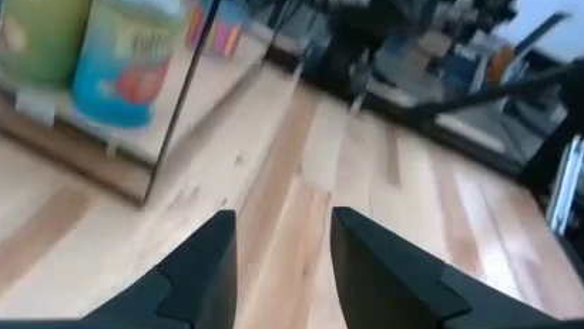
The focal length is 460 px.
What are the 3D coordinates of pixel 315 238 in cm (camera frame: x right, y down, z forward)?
(2.0, 6.6, 42.3)

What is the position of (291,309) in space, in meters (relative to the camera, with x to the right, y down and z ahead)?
(-0.001, 0.105, 0.338)

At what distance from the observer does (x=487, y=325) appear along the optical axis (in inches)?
2.34

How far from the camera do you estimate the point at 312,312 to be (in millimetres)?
345

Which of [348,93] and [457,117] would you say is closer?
[348,93]

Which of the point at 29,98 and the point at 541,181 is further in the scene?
the point at 541,181

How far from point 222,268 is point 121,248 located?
26.0 cm

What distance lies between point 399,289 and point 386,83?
795 millimetres

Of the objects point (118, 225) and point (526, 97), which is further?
point (526, 97)

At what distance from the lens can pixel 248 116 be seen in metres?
0.571

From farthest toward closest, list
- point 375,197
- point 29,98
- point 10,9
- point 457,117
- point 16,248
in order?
point 457,117 → point 375,197 → point 29,98 → point 10,9 → point 16,248

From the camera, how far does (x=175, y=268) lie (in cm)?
7.3

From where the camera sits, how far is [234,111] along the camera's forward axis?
56.6cm

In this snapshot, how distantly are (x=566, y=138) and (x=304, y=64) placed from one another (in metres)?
0.428

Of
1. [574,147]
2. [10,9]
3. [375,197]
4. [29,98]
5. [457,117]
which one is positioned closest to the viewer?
[10,9]

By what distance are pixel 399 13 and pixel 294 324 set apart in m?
0.346

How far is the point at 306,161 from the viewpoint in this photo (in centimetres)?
54.0

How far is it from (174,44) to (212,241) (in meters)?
0.276

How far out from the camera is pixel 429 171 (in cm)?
68.0

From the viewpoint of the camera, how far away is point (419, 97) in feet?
2.692

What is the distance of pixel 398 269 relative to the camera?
7.6cm

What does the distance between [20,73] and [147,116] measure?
9.9 centimetres

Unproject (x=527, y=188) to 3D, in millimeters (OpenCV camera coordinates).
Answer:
(382, 39, 800)
